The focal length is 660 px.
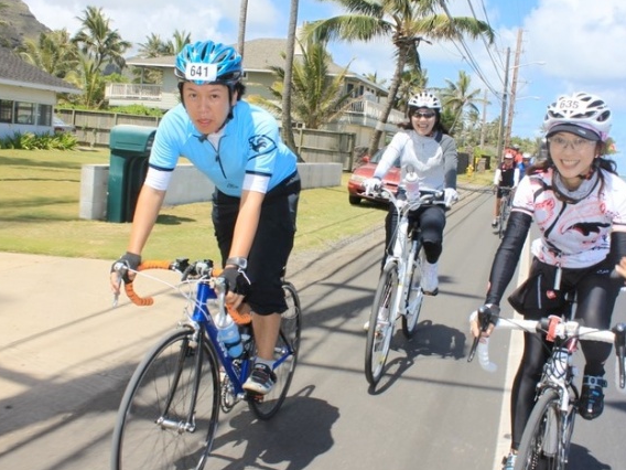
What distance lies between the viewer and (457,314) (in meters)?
7.16

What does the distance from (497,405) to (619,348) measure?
90.4 inches

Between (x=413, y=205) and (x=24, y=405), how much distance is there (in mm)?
3122

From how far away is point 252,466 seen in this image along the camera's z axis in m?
3.54

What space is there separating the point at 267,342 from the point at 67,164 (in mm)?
20048

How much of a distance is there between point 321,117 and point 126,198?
24.4 metres

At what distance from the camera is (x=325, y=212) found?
1535 centimetres

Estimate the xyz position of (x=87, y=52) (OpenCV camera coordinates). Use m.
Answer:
(-23.94, -19.39, 71.06)

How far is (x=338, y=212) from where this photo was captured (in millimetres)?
15707

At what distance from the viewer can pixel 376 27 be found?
994 inches

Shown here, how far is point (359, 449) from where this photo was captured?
12.6ft

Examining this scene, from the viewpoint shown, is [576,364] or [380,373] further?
[576,364]

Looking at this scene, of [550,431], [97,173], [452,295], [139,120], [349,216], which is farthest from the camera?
[139,120]

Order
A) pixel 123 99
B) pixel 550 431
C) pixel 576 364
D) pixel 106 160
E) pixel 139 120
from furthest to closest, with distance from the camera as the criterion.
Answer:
1. pixel 123 99
2. pixel 139 120
3. pixel 106 160
4. pixel 576 364
5. pixel 550 431

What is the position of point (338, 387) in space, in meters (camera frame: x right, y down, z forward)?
(0.19, 1.10, 4.78)

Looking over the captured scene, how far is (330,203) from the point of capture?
1746cm

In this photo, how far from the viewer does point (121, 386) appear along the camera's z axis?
170 inches

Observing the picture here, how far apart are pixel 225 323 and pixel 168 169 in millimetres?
803

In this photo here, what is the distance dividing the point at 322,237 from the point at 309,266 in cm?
251

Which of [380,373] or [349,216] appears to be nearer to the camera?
[380,373]

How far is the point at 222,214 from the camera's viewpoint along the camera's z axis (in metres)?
3.82

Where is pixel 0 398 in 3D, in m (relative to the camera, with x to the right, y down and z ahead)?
(-1.83, 0.96, 3.94)

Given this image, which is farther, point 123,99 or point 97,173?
point 123,99
